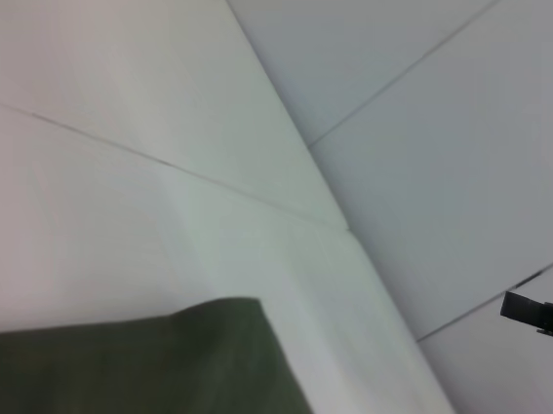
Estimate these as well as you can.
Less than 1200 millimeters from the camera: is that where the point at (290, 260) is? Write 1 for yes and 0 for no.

1

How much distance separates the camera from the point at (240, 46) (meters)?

It's about 1.07 meters away.

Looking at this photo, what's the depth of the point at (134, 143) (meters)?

0.55 meters or so.

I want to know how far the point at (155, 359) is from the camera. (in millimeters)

I'd estimate 330 millimeters.

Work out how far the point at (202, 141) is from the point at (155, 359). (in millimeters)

384 millimeters or so.

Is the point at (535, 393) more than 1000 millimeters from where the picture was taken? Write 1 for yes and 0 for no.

0

